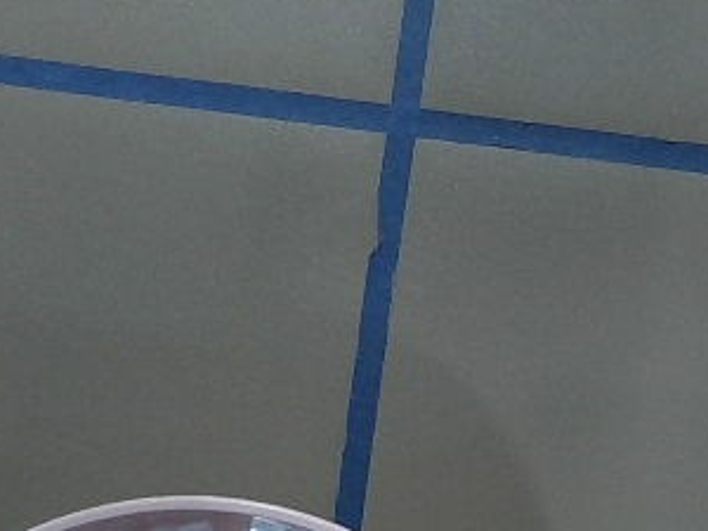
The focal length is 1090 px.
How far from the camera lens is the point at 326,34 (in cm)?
38.4

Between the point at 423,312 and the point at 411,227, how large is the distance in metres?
0.030

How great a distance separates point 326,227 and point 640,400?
0.123 metres

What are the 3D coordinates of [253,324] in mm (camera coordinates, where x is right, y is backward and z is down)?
(-34, -376, 20)

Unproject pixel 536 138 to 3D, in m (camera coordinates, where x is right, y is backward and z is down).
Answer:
(0.063, -0.378, -0.044)

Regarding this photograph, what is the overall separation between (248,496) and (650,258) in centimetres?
16.0

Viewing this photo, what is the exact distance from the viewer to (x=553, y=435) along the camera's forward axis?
0.369 metres

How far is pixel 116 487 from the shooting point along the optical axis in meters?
0.373

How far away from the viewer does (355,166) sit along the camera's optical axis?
1.246 feet

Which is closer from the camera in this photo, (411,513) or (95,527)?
(95,527)

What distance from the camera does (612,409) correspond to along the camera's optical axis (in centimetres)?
36.8

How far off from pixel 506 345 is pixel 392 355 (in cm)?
3.9

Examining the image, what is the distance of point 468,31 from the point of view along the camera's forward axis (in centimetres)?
38.2

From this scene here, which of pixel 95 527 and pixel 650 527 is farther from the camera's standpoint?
pixel 650 527

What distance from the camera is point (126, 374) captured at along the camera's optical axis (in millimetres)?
377

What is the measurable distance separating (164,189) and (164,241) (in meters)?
0.018

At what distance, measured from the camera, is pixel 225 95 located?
38.4cm

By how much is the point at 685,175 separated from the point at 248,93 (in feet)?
0.502

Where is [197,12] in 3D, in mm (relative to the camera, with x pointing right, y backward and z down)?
(-54, -387, -87)

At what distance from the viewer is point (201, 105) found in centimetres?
38.4
